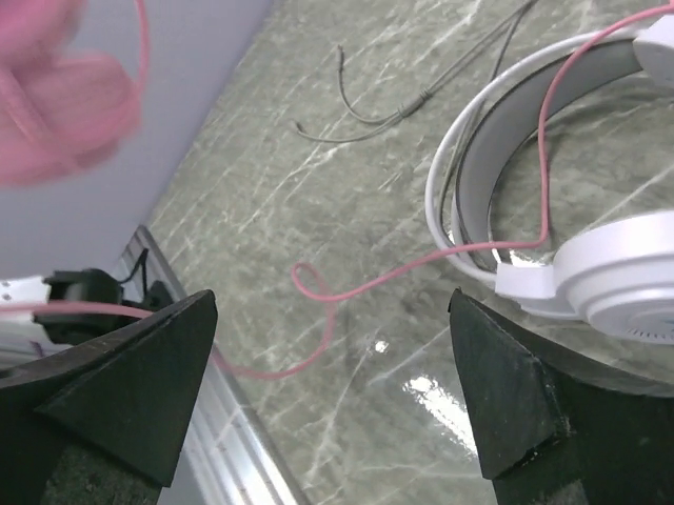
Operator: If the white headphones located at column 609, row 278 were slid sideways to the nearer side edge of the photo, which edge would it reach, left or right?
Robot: right
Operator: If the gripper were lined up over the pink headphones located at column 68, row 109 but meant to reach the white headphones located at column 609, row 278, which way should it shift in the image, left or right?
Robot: right
